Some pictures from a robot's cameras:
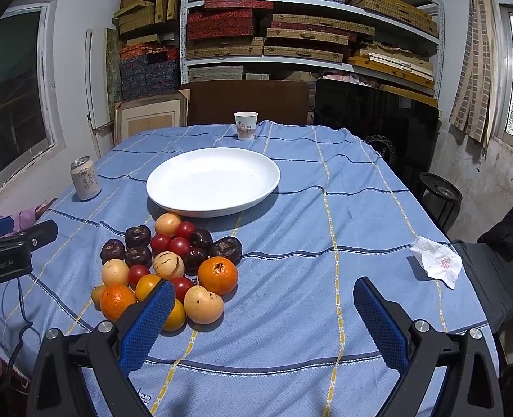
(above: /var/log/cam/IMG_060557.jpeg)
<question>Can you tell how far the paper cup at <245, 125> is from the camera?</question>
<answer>637 mm</answer>
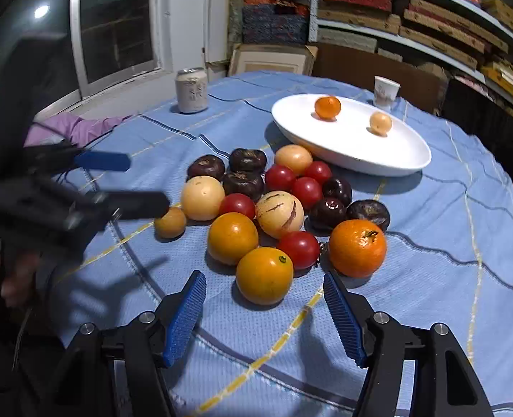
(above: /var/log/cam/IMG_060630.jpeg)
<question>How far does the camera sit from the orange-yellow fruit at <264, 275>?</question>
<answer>125 mm</answer>
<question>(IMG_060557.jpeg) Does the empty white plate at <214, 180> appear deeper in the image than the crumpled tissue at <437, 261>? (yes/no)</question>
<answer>yes</answer>
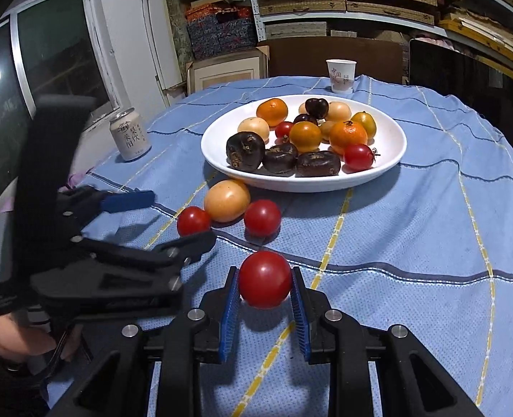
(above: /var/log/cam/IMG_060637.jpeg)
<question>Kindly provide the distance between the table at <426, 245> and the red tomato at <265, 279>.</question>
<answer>141 mm</answer>
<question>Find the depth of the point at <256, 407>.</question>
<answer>88 mm</answer>
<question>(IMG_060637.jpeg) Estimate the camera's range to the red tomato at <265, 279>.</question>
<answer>107 mm</answer>
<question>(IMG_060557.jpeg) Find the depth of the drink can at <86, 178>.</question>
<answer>382 mm</answer>
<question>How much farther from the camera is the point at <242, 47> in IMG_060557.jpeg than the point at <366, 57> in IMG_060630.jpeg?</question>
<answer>170 mm</answer>
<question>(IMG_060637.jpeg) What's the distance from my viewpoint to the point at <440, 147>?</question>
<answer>230 mm</answer>
